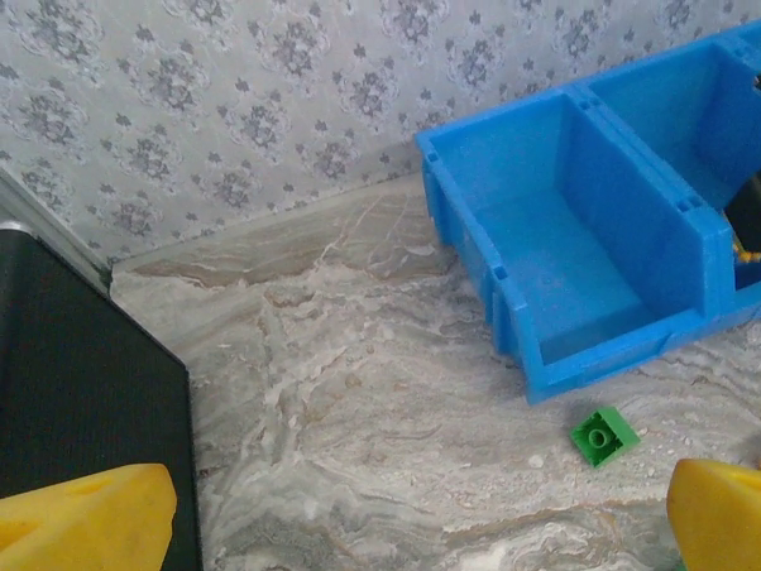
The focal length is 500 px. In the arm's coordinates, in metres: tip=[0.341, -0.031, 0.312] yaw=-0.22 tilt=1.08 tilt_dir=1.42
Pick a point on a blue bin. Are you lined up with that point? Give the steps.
Blue bin: at (556, 270)
Spot straight below the gripper: below the image
Error right in the image: about 0.094 m
Error up in the image: about 0.277 m
Image right, in the arm's axes = (cos(yaw), sin(yaw)) = (cos(-0.22), sin(-0.22)) = (0.976, -0.218)
Image up, in the arm's axes = (-sin(yaw), cos(yaw)) = (0.218, 0.976)
Move = error right * image right + error up * image up = 0.094 * (0.976, -0.218) + 0.277 * (0.218, 0.976) = (0.152, 0.250) m
Target = tip + move = (0.341, -0.031) + (0.152, 0.250) = (0.493, 0.219) m
Distance to move = sqrt(0.152^2 + 0.250^2) = 0.293 m
Lined up (within 0.02 m)? 0.293 >= 0.02, so no
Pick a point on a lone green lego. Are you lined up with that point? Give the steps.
Lone green lego: at (606, 436)
Spot straight below the gripper: below the image
Error right in the image: about 0.101 m
Error up in the image: about 0.110 m
Image right, in the arm's axes = (cos(yaw), sin(yaw)) = (cos(-0.22), sin(-0.22)) = (0.976, -0.218)
Image up, in the arm's axes = (-sin(yaw), cos(yaw)) = (0.218, 0.976)
Move = error right * image right + error up * image up = 0.101 * (0.976, -0.218) + 0.110 * (0.218, 0.976) = (0.123, 0.085) m
Target = tip + move = (0.341, -0.031) + (0.123, 0.085) = (0.464, 0.054) m
Distance to move = sqrt(0.123^2 + 0.085^2) = 0.150 m
Lined up (within 0.02 m)? 0.150 >= 0.02, so no
